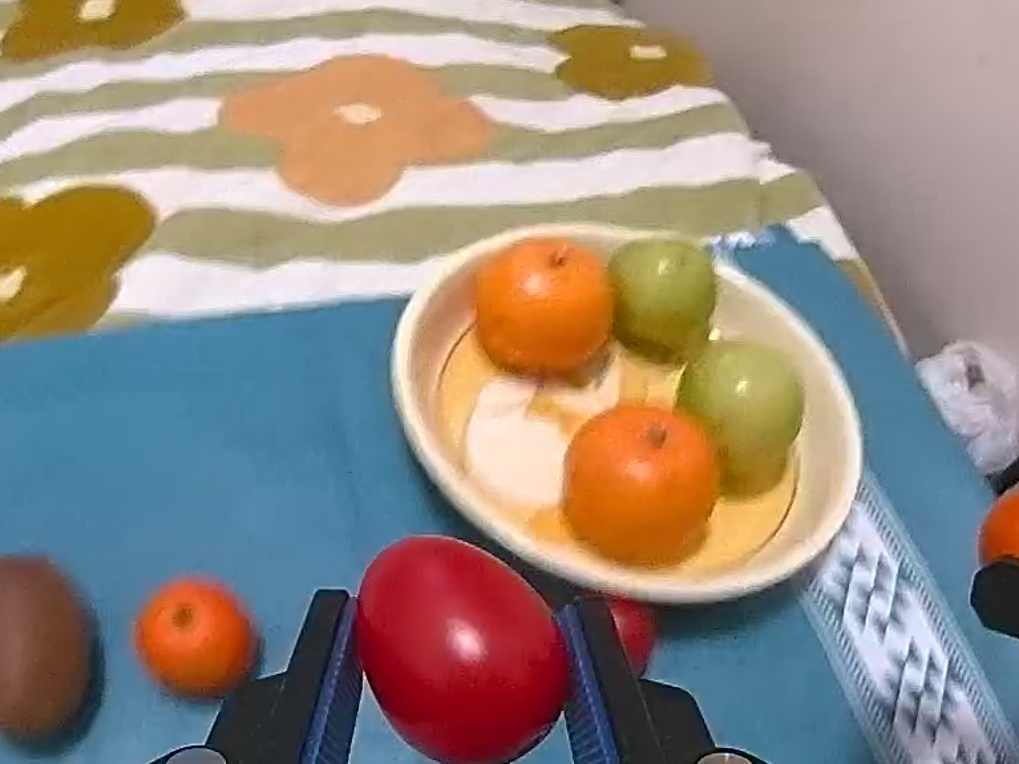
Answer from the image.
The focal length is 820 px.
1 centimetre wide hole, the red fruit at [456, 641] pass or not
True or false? false
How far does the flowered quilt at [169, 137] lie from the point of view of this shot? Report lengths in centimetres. 76.6 centimetres from the camera.
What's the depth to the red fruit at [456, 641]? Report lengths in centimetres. Around 10.1 centimetres.
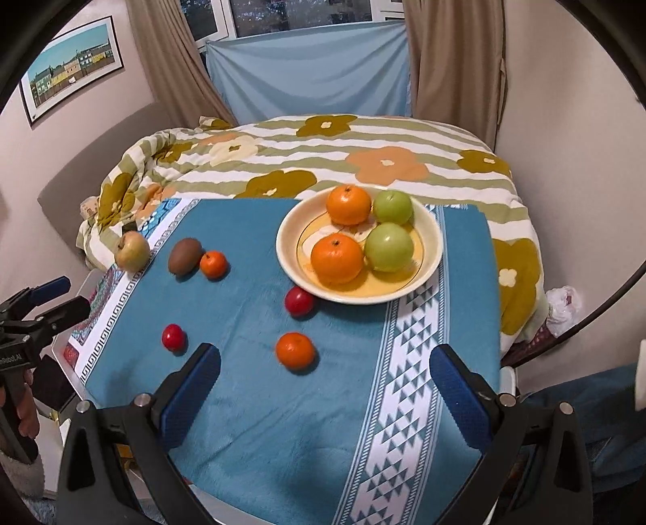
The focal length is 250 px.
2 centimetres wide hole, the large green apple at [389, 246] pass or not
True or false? false
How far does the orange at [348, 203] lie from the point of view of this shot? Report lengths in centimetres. 30.3 centimetres from the camera.
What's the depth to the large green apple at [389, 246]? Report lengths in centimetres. Around 24.9 centimetres.
